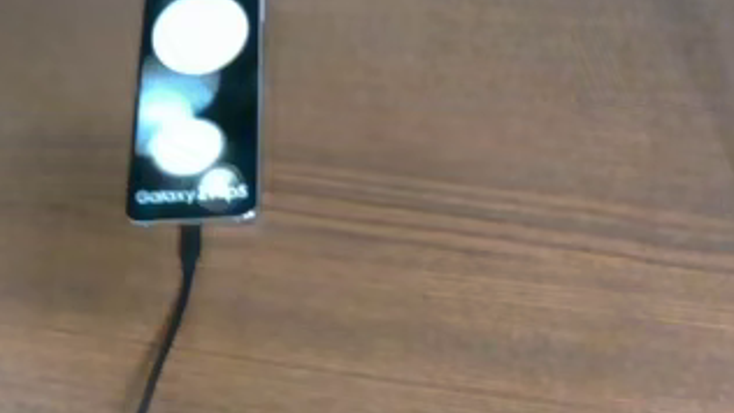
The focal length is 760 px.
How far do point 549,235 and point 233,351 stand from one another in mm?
164

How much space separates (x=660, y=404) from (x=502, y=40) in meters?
0.205

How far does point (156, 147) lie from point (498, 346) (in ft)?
0.673

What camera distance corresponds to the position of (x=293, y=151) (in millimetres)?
407

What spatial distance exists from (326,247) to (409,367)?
7.3 cm

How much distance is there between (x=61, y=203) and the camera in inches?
15.66

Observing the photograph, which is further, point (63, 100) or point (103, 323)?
point (63, 100)

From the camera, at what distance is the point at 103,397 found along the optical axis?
353 mm

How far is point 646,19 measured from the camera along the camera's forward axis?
0.436 metres

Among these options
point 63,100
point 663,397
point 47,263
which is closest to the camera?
point 663,397

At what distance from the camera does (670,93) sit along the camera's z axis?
41.5cm

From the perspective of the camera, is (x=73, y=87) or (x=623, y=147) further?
(x=73, y=87)

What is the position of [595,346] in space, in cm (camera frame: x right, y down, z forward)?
(10.3, 6.5, 36.1)

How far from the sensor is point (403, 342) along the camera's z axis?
0.363m

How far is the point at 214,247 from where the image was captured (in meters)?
0.385

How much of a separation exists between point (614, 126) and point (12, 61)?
34.7 centimetres

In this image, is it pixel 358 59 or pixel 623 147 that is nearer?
pixel 623 147

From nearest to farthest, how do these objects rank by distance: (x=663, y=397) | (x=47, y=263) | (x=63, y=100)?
1. (x=663, y=397)
2. (x=47, y=263)
3. (x=63, y=100)

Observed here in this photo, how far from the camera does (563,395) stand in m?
0.352

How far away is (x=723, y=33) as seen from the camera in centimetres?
43.0

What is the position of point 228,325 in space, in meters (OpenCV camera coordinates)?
(-0.069, 0.059, 0.367)

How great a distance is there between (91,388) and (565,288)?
0.767 feet

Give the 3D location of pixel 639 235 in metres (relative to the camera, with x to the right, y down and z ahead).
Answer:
(0.129, 0.014, 0.383)
